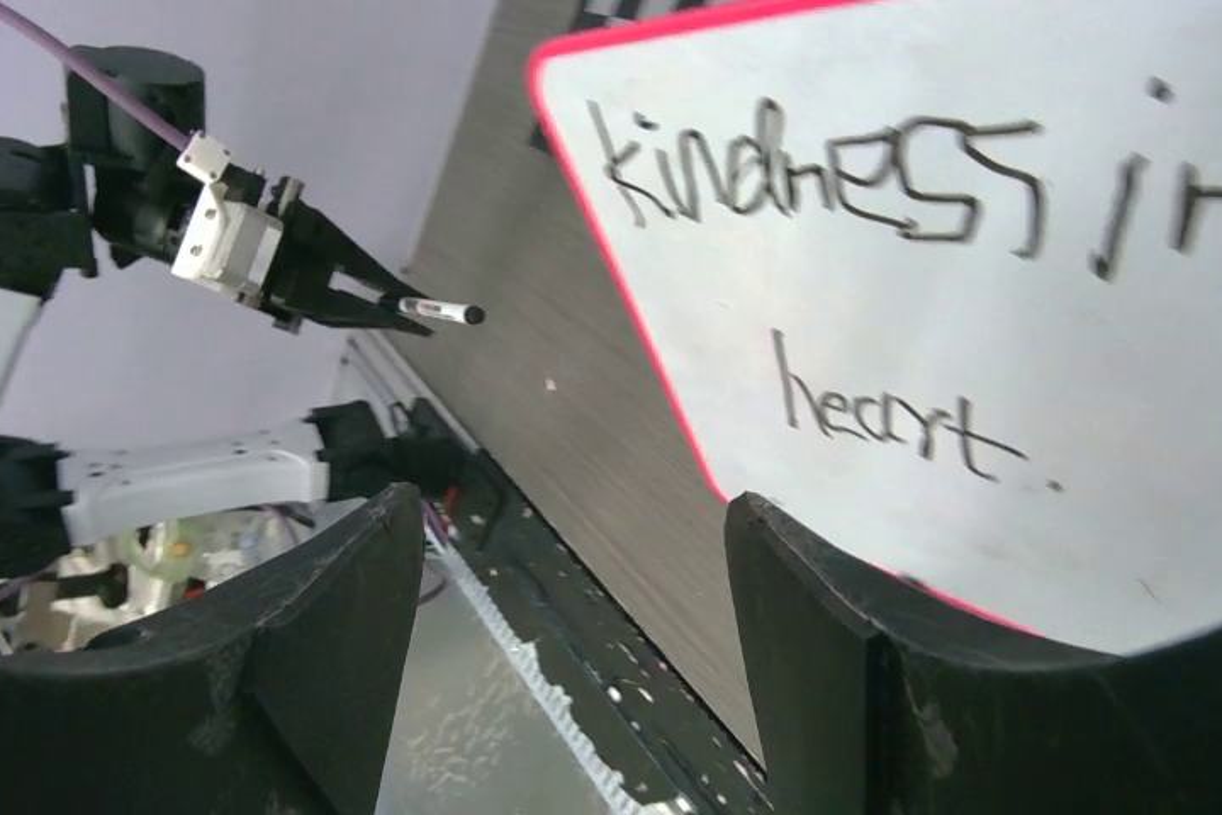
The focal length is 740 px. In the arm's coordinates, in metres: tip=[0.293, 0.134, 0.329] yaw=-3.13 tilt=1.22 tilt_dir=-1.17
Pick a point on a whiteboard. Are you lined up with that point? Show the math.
Whiteboard: at (969, 281)
Spot straight below the gripper: (978, 526)
Error right in the image: about 0.036 m
Error up in the image: about 0.076 m
Image right, in the arm's axes = (cos(yaw), sin(yaw)) = (cos(-3.13), sin(-3.13)) = (-1.000, -0.012)
Image up, in the arm's axes = (-sin(yaw), cos(yaw)) = (0.012, -1.000)
Move = error right * image right + error up * image up = 0.036 * (-1.000, -0.012) + 0.076 * (0.012, -1.000) = (-0.035, -0.076) m
New position = tip + move = (0.293, 0.134) + (-0.035, -0.076) = (0.258, 0.058) m
Length of the move = sqrt((-0.035)^2 + (-0.076)^2) = 0.084 m
Lined up (within 0.02 m)? 0.084 >= 0.02, so no
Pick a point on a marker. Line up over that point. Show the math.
Marker: at (414, 306)
Spot straight below the gripper: (978, 526)
Error right in the image: about -0.302 m
Error up in the image: about 0.150 m
Image right, in the arm's axes = (cos(yaw), sin(yaw)) = (cos(-3.13), sin(-3.13)) = (-1.000, -0.012)
Image up, in the arm's axes = (-sin(yaw), cos(yaw)) = (0.012, -1.000)
Move = error right * image right + error up * image up = -0.302 * (-1.000, -0.012) + 0.150 * (0.012, -1.000) = (0.304, -0.146) m
New position = tip + move = (0.293, 0.134) + (0.304, -0.146) = (0.597, -0.012) m
Length of the move = sqrt(0.304^2 + (-0.146)^2) = 0.337 m
Lined up already (within 0.02 m)? 0.337 >= 0.02, so no
